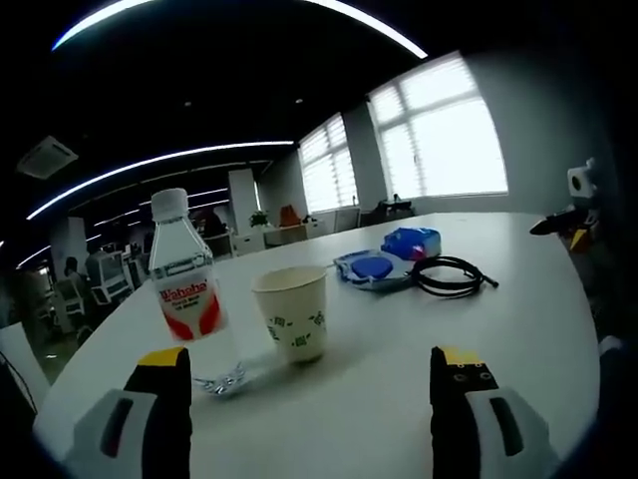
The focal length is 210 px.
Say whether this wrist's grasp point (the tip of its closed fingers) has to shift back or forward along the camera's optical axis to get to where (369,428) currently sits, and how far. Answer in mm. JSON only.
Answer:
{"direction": "back", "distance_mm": 21}

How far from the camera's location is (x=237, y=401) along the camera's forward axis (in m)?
0.142

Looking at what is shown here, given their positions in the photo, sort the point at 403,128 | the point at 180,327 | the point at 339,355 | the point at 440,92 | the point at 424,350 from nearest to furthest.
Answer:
the point at 180,327 < the point at 424,350 < the point at 339,355 < the point at 440,92 < the point at 403,128

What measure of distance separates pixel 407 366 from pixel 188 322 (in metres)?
0.189

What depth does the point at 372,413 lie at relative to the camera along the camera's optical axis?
117mm

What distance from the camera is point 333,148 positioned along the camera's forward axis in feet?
12.385

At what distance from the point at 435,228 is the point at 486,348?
2.744ft

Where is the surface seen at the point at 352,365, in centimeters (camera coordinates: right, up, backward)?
(3.3, -10.8, -17.8)

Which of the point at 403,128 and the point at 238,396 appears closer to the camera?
the point at 238,396

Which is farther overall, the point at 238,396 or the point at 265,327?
the point at 265,327

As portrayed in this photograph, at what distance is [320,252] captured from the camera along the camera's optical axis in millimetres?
727

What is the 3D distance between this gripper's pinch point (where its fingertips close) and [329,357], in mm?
93

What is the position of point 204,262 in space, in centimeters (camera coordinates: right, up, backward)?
(-8.9, -0.9, -15.0)

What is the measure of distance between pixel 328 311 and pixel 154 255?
0.789ft

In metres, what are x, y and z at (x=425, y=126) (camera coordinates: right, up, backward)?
(1.408, 1.634, -2.143)

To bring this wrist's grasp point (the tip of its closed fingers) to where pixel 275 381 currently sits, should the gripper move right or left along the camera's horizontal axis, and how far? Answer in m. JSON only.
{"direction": "left", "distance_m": 0.037}

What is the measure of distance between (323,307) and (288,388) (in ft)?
0.278

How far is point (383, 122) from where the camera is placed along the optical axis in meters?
2.688

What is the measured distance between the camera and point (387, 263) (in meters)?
0.405

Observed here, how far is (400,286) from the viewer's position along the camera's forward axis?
33.5cm

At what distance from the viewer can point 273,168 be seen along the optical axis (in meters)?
5.450

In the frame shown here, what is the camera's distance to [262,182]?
5633mm

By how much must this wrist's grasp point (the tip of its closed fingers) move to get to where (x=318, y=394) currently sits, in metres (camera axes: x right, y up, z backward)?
(0.003, -0.069, -0.023)

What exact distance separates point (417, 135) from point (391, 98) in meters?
0.771

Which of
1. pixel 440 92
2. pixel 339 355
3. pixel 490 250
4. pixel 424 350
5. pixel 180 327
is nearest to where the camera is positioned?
pixel 180 327

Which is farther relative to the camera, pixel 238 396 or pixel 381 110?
pixel 381 110

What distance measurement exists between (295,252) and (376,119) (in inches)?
120.32
